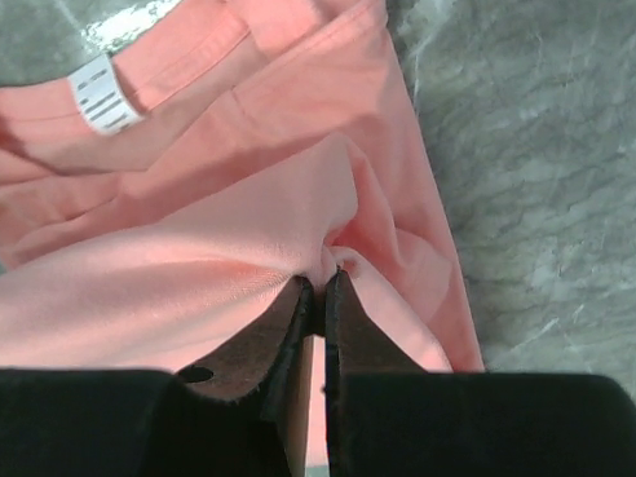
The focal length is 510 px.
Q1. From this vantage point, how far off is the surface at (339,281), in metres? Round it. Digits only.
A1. 0.13

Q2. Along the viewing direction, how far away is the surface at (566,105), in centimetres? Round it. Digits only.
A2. 20

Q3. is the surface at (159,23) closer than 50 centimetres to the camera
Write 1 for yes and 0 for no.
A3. 1

